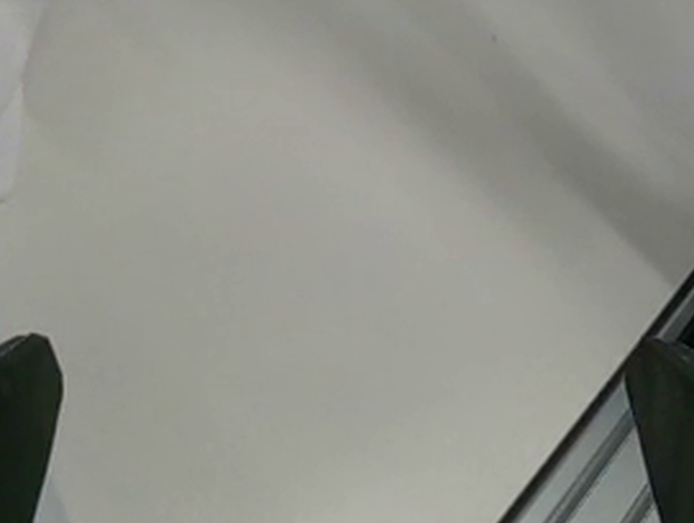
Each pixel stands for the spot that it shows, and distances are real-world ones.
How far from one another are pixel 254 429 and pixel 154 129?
14.8 centimetres

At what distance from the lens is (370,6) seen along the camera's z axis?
0.58 meters

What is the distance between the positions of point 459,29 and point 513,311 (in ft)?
0.63

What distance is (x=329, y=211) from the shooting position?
48.7cm

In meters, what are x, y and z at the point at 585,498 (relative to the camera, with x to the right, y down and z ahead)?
(0.111, 0.110, 0.467)

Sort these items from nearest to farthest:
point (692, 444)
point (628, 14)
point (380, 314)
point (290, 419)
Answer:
point (692, 444), point (290, 419), point (380, 314), point (628, 14)

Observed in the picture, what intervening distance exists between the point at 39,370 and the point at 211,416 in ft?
0.88

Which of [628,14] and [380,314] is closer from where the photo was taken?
[380,314]

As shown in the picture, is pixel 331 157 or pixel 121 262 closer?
pixel 121 262

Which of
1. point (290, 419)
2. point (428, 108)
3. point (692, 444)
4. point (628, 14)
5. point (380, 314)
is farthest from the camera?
point (628, 14)

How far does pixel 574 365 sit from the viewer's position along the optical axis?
0.51 meters

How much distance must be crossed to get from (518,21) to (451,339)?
25.5cm

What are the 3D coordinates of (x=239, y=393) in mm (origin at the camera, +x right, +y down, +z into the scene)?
(-45, 54, 417)

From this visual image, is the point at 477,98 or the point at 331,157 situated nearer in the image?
the point at 331,157

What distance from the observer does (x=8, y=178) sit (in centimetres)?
41.6

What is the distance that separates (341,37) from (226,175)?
0.13 metres

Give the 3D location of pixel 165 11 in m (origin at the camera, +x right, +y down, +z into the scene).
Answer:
(-0.092, -0.127, 0.502)

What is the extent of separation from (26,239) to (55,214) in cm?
1.8

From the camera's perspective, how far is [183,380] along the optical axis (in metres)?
0.41

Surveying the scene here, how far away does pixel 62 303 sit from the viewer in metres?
0.40

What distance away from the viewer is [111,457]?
0.38 m

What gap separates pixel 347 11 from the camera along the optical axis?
22.26 inches

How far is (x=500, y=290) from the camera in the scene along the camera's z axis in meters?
0.51
